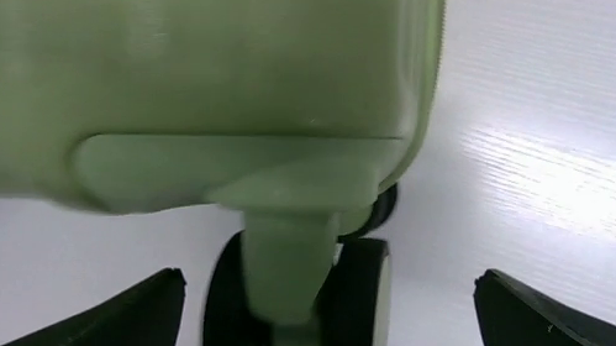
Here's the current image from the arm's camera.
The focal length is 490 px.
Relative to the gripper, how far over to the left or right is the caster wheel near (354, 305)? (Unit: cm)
Right: 0.7 cm.
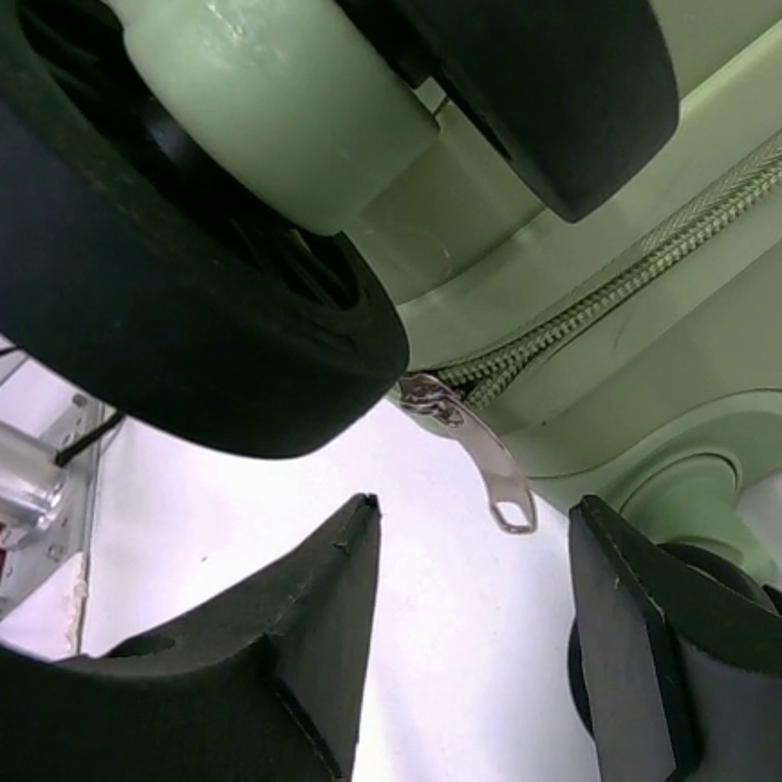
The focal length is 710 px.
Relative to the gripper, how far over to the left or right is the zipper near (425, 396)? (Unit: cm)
Left: 1.0 cm.
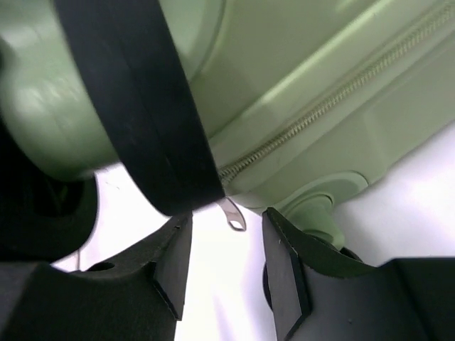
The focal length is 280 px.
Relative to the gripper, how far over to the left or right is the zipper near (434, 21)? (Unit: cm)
Right: 8.1 cm.
